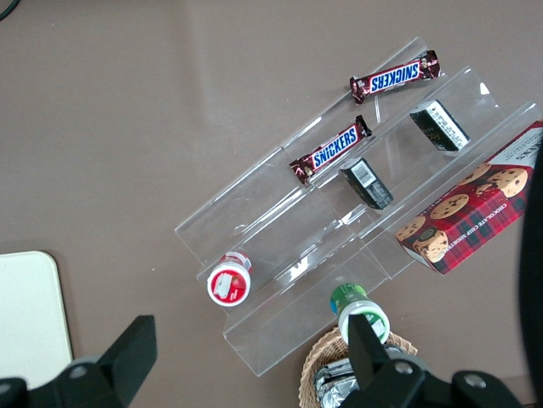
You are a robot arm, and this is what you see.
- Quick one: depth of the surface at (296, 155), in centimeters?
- Estimated at 57.8 centimeters.
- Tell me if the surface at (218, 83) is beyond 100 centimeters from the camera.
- No.
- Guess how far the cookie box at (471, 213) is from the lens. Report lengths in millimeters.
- Its depth is about 364 millimeters.
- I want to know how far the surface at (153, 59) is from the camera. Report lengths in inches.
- The camera is 22.3 inches from the surface at (153, 59).
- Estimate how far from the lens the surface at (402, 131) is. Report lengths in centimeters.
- 57.8 centimeters from the camera.
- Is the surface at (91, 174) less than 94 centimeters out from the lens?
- Yes.
